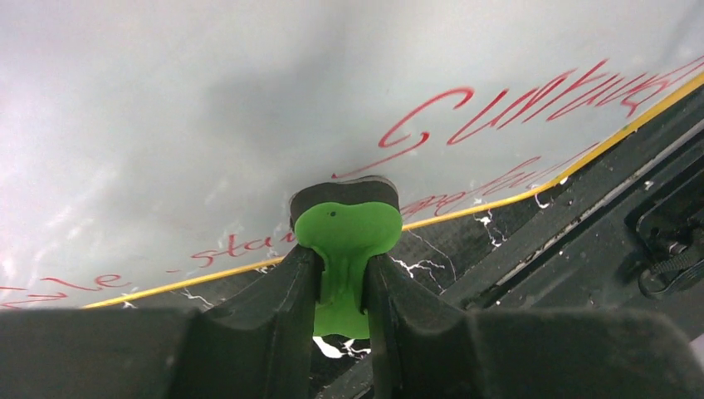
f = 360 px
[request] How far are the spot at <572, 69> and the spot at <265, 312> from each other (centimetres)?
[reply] 9.9 cm.
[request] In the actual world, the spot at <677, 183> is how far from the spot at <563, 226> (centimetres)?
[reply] 8.1 cm.
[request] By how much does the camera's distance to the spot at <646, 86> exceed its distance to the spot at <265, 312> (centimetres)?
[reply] 4.0 cm.
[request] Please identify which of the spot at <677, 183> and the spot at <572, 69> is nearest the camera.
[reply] The spot at <572, 69>.
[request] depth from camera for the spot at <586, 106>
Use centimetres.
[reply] 11.9 cm.
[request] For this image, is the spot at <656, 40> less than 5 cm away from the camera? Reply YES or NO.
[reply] NO.
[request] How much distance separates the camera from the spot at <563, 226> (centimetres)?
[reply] 23.9 cm.
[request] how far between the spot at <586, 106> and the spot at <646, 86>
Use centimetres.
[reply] 1.8 cm.
